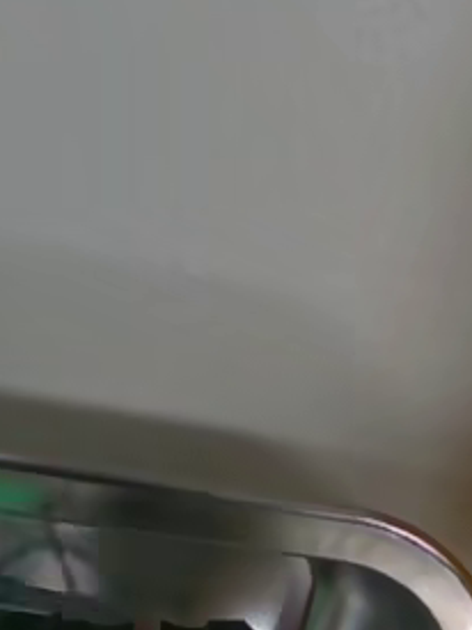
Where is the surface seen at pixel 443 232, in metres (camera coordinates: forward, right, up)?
(0.184, 0.041, 0.017)

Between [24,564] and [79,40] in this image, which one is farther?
[24,564]

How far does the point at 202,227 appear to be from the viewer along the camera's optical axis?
0.179 meters

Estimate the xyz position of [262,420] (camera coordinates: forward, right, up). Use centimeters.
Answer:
(19.8, 0.5, -2.2)

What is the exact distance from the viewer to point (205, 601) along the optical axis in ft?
0.702

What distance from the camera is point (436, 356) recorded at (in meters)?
0.195

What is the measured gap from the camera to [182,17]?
0.533 feet

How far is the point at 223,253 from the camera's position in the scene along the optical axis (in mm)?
182

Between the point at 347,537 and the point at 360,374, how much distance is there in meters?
0.037

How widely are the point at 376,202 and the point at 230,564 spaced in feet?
0.290

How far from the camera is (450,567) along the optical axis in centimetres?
17.7

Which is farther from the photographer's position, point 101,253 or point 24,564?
point 24,564

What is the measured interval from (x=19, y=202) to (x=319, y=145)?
0.060 meters

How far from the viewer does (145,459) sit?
20.0cm

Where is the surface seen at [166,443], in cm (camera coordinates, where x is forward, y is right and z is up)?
(19.8, -1.5, -2.7)

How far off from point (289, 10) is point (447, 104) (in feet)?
0.116

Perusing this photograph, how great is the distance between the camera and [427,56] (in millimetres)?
169

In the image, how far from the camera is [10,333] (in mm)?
185

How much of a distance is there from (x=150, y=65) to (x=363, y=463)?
0.320 ft

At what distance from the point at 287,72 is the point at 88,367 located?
7.3 centimetres
